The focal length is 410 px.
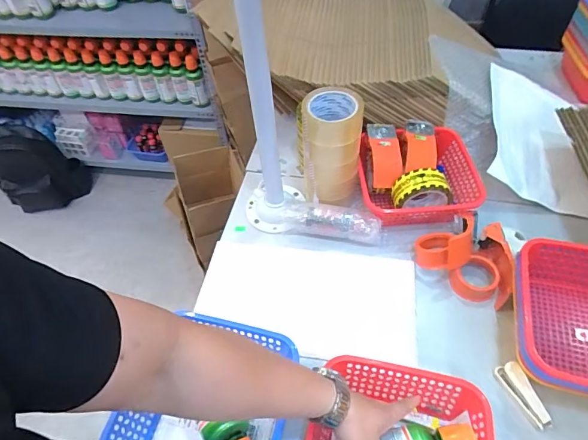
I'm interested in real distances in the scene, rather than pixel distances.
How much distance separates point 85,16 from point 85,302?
4.644 feet

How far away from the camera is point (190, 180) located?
1.095 metres

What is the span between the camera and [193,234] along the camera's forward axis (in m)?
1.061

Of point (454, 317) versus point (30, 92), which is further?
point (30, 92)

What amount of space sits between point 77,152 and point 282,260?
1.498 metres

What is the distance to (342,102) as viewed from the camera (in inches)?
28.00

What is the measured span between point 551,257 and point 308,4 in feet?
2.732

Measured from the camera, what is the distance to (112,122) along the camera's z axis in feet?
5.976

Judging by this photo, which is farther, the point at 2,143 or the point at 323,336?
the point at 2,143

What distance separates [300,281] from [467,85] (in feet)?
1.772

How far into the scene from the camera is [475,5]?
1536 mm

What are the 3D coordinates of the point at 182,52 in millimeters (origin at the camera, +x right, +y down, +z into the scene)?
(-389, -586, 1430)

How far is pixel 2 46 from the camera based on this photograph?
1.531 m

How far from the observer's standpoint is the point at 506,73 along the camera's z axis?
0.934 metres

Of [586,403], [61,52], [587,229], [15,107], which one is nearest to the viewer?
[586,403]

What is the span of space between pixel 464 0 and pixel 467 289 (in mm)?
1273

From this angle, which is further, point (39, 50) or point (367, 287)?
point (39, 50)

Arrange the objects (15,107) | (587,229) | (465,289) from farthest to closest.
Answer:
(15,107), (587,229), (465,289)

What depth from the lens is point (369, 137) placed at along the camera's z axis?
2.736 feet

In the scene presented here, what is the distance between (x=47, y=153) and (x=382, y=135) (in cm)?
142.1

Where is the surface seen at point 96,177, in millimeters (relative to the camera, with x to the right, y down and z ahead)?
(-944, -201, 1950)

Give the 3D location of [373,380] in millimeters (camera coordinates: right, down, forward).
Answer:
(113, 229, 581)

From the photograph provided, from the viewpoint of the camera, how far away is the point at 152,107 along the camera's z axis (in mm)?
1594
